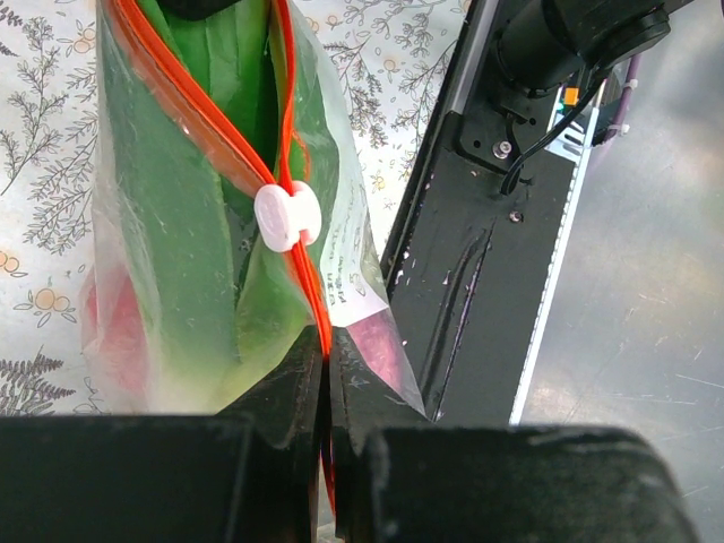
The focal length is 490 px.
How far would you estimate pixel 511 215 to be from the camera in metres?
0.390

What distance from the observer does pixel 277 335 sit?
0.139 metres

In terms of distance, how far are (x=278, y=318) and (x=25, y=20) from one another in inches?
12.33

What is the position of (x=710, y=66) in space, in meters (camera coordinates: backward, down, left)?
(-0.478, -0.194, -0.329)

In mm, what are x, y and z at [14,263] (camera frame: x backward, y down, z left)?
(-286, -5, 215)

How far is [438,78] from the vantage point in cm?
39.0

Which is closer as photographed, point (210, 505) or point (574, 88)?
point (210, 505)

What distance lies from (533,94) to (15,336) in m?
0.407

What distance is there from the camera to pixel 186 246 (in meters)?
0.129

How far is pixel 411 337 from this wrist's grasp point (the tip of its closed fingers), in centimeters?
21.6

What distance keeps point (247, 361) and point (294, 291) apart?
0.034 m

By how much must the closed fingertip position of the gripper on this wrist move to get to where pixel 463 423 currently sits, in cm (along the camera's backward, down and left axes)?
(-21.2, 9.1, -8.5)

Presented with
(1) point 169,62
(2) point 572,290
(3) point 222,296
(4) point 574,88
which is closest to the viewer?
(1) point 169,62

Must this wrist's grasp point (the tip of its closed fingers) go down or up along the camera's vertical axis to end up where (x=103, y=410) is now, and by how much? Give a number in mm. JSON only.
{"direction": "down", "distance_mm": 66}

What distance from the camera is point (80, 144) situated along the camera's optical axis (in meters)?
0.305

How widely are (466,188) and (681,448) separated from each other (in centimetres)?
28.5

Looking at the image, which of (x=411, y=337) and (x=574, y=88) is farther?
(x=574, y=88)

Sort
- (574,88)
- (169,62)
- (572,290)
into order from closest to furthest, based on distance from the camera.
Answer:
1. (169,62)
2. (572,290)
3. (574,88)

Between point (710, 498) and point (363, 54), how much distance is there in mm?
463

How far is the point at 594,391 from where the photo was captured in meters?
0.398

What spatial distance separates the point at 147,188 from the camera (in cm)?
12.2

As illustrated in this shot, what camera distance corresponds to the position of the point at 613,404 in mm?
403

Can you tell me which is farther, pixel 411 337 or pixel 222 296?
pixel 411 337

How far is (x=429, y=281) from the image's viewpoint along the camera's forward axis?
0.367m

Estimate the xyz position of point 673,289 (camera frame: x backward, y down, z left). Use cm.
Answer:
(-43.4, 1.5, -26.9)

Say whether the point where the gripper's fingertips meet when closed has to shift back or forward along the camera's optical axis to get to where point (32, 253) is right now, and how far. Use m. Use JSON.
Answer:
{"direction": "forward", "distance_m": 0.141}

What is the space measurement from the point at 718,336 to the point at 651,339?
0.075 metres
